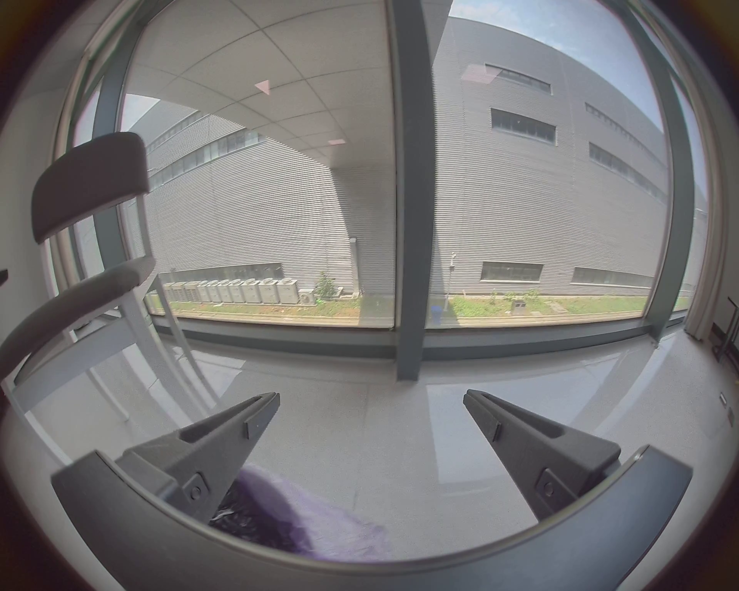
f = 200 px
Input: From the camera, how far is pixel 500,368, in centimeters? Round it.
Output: 53
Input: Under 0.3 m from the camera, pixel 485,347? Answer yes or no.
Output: No
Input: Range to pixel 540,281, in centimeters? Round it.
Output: 53
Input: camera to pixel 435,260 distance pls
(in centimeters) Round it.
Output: 55
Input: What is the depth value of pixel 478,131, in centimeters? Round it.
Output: 38
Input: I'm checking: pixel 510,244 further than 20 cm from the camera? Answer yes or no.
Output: Yes
